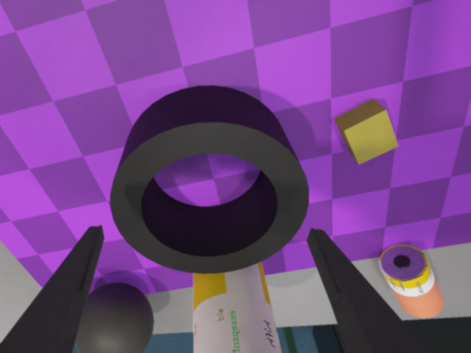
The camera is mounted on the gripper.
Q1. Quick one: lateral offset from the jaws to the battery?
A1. 15.8 centimetres right.

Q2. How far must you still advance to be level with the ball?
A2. 2.9 centimetres.

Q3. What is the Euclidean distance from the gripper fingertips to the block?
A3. 11.5 centimetres.

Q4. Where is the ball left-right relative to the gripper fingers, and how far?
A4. 6.4 centimetres left.

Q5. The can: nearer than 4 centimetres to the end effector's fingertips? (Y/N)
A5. N.

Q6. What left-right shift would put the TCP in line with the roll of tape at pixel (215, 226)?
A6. 1.0 centimetres right.

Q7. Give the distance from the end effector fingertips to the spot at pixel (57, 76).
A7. 12.3 centimetres.

